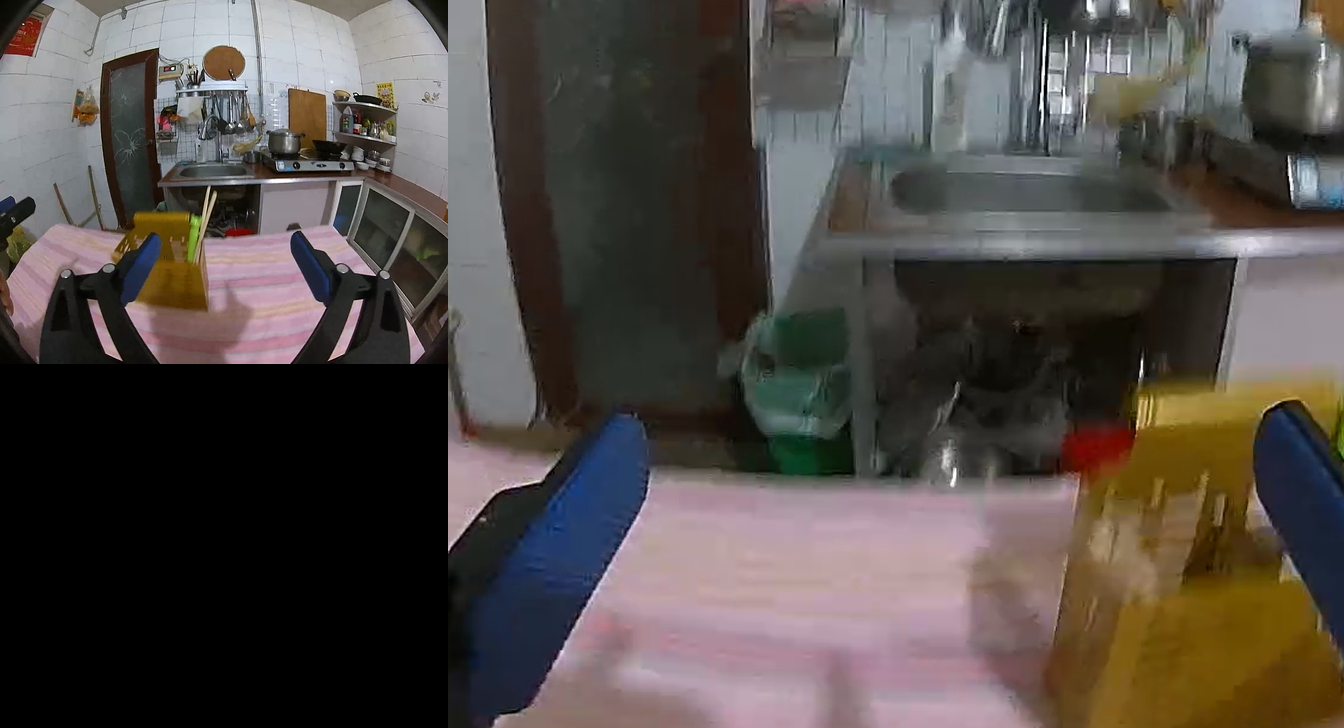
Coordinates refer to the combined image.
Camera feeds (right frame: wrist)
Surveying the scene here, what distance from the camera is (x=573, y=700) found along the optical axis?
12.99 inches

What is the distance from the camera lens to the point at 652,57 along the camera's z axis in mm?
1409

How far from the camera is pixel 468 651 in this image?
0.07 m

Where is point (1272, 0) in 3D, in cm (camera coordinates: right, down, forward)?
(83.3, -76.7, 132.6)

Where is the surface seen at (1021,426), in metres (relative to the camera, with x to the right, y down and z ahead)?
(0.244, 0.127, 1.442)

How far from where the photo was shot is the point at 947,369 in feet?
4.98

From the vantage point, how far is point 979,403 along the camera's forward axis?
1456mm

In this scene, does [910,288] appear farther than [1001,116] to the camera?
No

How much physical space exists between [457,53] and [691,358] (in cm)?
92.0

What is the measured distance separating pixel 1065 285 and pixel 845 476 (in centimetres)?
57.1

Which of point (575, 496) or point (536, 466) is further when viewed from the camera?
point (536, 466)

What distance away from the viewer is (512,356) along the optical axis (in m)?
1.74

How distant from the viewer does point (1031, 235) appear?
39.07 inches

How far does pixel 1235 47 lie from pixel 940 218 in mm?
734

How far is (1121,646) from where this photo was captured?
0.26 m

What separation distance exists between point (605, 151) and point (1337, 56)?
1490 mm

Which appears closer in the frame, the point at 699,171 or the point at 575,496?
the point at 575,496
